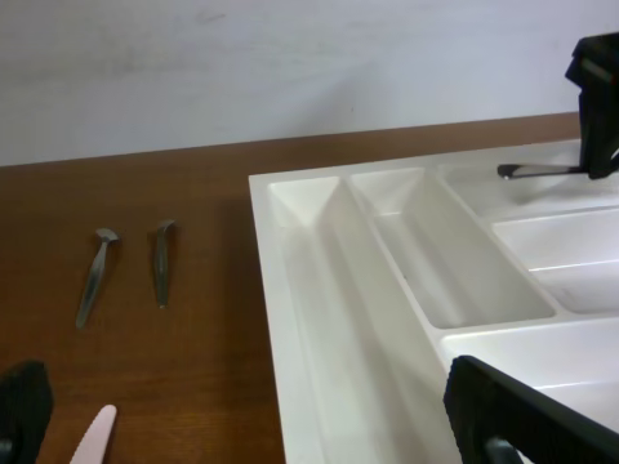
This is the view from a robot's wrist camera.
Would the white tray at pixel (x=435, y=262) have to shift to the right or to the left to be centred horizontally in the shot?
Left.
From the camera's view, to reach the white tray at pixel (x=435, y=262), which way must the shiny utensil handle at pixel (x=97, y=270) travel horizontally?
Right.
